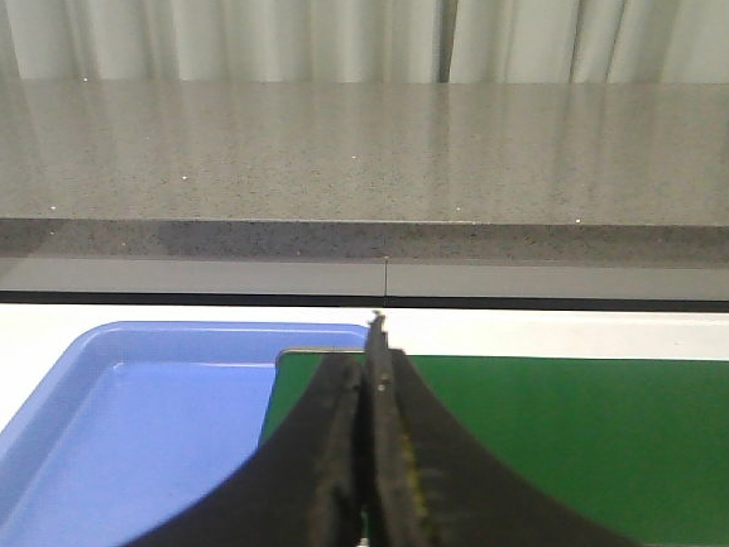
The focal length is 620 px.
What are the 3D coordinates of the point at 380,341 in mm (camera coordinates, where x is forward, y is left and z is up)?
(121, -3, -13)

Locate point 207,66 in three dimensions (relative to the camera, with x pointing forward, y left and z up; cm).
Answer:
(116.2, 29.7, 39.2)

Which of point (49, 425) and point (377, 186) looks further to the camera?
point (377, 186)

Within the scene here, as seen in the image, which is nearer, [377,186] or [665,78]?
[377,186]

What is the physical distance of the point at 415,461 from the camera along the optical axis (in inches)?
2.95

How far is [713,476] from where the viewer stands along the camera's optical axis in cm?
34.2

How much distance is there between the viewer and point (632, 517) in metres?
0.320

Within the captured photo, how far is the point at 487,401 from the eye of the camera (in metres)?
0.398

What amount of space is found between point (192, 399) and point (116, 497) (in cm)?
9.9

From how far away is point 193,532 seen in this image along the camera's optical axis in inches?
2.44

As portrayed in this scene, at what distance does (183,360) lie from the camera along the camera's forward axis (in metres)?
0.536

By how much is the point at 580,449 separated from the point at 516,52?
931mm

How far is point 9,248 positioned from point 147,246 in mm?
135

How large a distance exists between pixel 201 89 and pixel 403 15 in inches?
15.21

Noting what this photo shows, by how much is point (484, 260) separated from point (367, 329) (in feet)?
0.465

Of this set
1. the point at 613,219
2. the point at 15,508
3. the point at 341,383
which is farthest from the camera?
the point at 613,219

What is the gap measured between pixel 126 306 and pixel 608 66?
94.7 centimetres

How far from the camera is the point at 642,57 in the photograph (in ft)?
3.721

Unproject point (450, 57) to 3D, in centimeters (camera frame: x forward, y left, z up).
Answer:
(114.1, -16.0, 40.2)

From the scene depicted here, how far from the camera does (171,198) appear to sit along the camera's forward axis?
0.626 m

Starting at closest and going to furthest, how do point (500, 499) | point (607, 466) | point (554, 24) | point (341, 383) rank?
point (500, 499), point (341, 383), point (607, 466), point (554, 24)

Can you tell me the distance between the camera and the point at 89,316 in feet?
1.994

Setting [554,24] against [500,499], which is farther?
[554,24]
